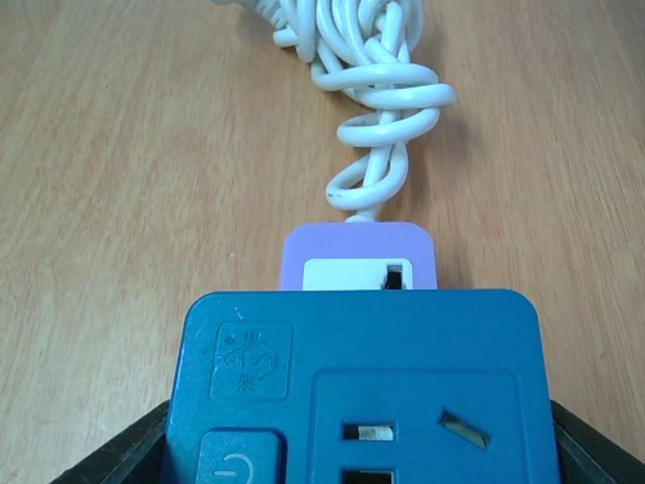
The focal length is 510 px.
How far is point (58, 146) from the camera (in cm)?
22.8
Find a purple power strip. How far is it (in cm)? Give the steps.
Location: (373, 240)
Endpoints: (283, 257), (434, 255)
Size in pixels = sqrt((434 - 283)^2 + (257 - 255)^2) = 151 px
Real size: about 4.8 cm
Distance from the camera = focal length * real size / size in pixels = 510 * 4.8 / 151 = 16.2 cm
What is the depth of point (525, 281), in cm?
18.8
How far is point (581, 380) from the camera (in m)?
0.169
